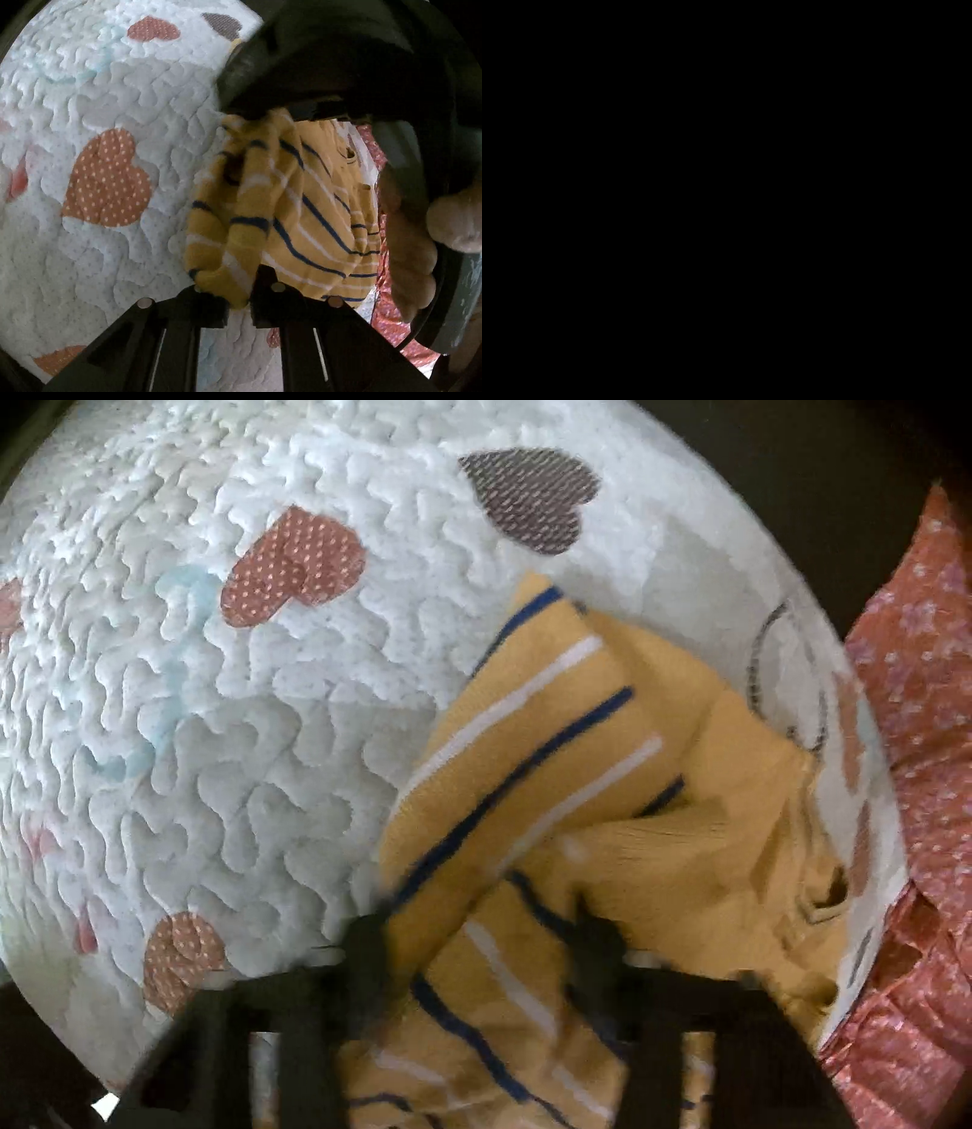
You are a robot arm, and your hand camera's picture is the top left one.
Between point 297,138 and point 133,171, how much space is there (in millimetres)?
115

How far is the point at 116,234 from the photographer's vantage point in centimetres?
8.5

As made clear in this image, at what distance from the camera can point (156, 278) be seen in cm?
9.4

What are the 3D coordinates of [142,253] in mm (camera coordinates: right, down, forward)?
(-55, 29, 92)

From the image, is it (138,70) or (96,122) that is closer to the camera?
(96,122)

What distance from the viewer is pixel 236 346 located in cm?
11.6

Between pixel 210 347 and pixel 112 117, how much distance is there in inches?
6.76

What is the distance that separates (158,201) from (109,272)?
0.052 meters

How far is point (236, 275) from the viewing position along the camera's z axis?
8.3cm

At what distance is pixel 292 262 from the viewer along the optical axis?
0.143 m

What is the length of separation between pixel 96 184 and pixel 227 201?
80mm

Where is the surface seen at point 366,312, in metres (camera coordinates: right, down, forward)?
(0.371, 0.319, 0.371)

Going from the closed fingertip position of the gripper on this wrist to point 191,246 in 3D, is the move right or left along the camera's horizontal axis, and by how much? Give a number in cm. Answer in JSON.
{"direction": "left", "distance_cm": 2.6}

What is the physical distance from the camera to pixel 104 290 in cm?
7.3

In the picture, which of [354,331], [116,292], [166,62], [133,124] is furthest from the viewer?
[166,62]

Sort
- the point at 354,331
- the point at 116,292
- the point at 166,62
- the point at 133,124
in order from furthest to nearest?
1. the point at 166,62
2. the point at 133,124
3. the point at 116,292
4. the point at 354,331

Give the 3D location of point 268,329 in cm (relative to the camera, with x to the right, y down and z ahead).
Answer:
(2.7, 11.5, 13.8)

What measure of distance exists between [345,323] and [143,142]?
143mm

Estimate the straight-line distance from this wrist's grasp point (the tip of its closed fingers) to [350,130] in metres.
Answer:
0.476

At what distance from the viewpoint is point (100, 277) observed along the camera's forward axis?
0.074 meters

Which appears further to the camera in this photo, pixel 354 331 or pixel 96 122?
pixel 96 122

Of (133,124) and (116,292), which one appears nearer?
(116,292)

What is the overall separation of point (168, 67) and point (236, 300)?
17.9 cm

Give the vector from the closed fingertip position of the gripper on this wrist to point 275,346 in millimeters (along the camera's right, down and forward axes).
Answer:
(37, 110, 12)

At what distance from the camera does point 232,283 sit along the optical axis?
0.082 m

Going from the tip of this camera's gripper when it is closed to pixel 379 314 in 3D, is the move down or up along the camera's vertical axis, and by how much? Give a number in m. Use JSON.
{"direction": "down", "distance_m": 0.322}

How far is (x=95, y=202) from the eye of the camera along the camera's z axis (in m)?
0.079
